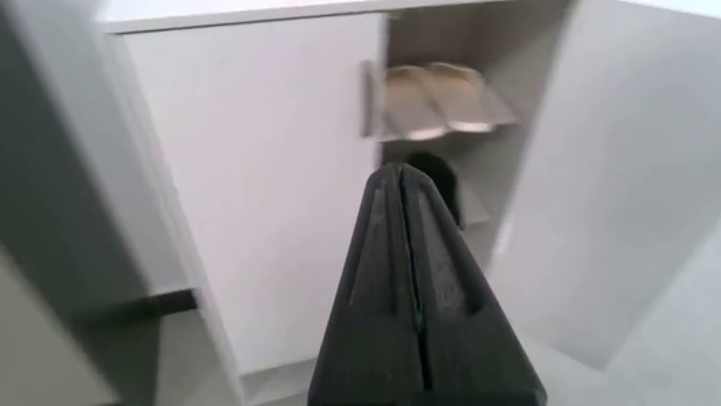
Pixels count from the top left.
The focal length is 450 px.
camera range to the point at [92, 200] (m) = 0.789
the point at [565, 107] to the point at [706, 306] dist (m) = 0.908
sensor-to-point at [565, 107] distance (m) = 0.576
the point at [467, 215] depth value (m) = 0.809
